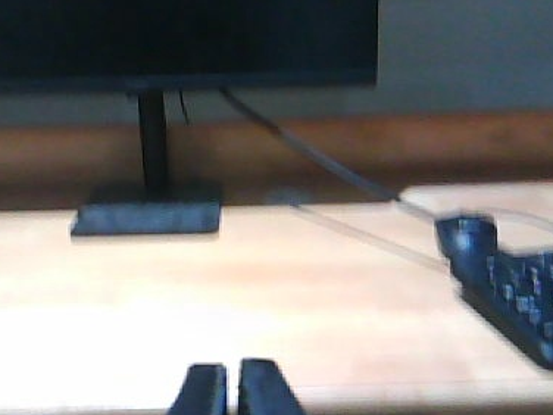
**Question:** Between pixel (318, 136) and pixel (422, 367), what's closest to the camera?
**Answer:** pixel (422, 367)

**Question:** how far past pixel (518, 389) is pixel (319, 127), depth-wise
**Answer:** 18.5 in

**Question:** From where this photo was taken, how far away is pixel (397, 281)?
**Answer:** 28.3 in

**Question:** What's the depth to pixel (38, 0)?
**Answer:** 31.3 in

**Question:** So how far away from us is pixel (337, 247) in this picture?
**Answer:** 31.3 in

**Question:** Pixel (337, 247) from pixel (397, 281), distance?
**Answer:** 3.9 in

